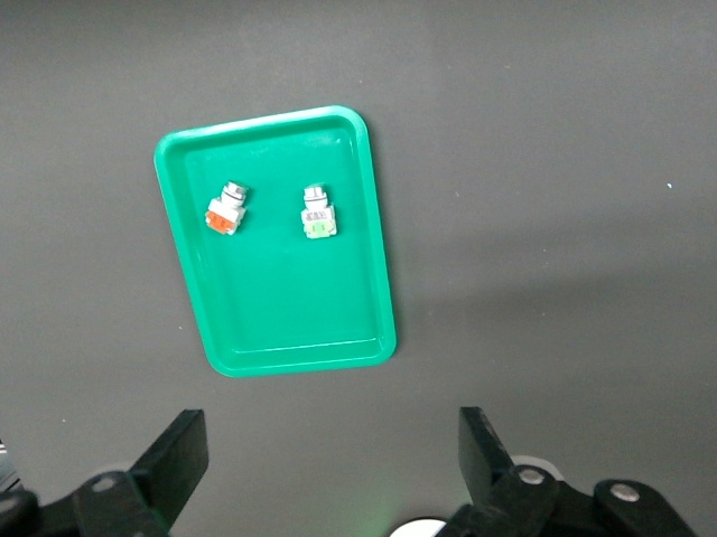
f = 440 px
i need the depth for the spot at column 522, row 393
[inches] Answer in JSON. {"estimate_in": 23.8}
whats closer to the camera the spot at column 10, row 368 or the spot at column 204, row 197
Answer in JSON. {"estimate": "spot at column 204, row 197"}
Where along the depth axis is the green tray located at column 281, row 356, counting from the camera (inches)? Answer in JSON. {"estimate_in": 23.9}
